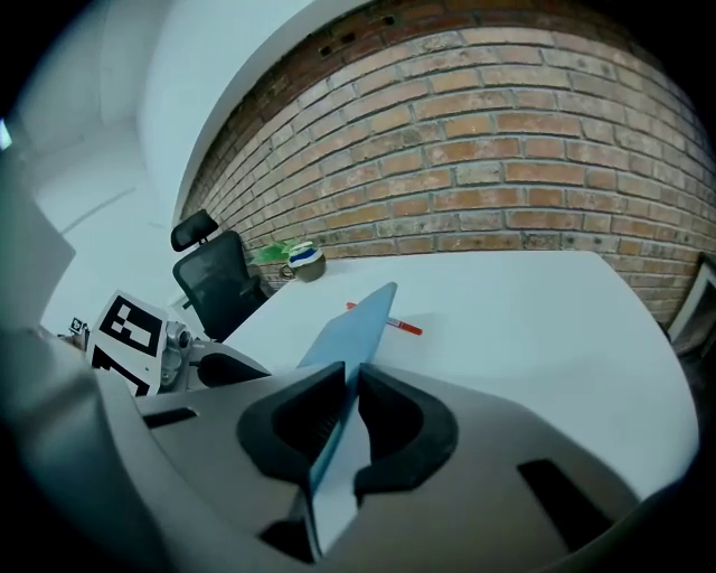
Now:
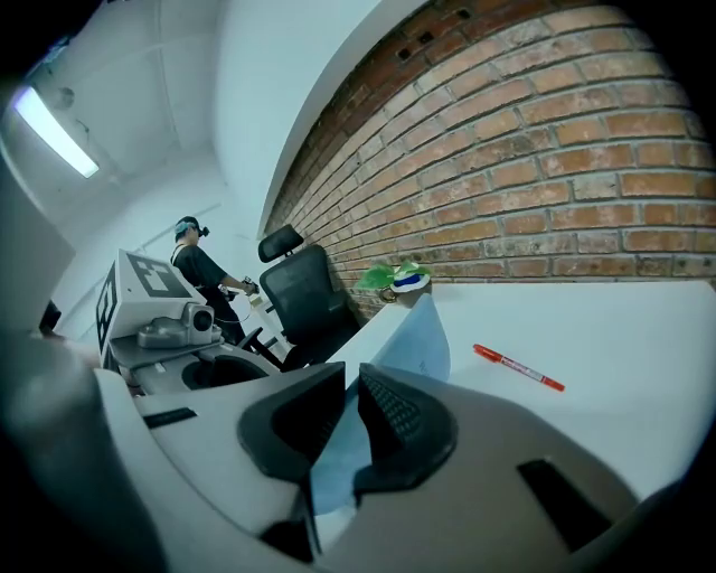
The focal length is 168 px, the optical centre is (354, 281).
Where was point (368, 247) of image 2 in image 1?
[279, 232]
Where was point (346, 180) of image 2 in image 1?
[259, 165]
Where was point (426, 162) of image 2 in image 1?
[328, 151]
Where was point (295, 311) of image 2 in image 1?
[211, 303]
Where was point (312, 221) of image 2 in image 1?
[227, 205]
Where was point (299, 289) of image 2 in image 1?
[215, 280]
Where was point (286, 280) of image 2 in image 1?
[202, 271]
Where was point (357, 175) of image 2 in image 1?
[269, 160]
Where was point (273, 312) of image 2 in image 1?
[190, 308]
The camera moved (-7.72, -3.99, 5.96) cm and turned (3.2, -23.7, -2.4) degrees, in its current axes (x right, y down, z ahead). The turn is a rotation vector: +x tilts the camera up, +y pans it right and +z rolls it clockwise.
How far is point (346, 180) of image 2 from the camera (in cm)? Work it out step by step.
Same point in image 1: (259, 165)
Lens distortion: too large to triangulate
Estimated depth ≈ 64.7 cm
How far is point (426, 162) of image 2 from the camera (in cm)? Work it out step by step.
Same point in image 1: (328, 151)
Lens distortion: too large to triangulate
Estimated depth ≈ 39.4 cm
